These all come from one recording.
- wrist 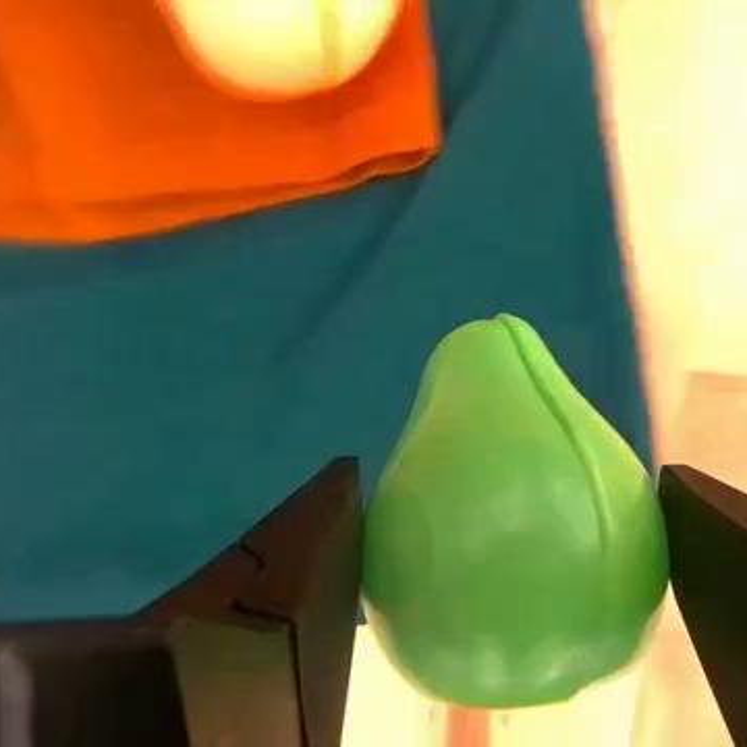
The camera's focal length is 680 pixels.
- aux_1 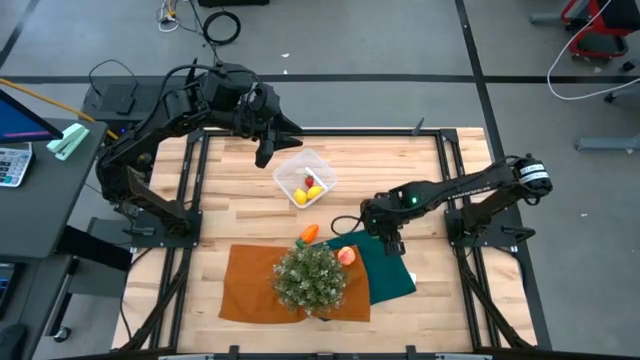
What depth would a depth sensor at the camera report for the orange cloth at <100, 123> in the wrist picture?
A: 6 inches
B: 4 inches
A
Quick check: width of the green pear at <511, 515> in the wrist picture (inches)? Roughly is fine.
2 inches
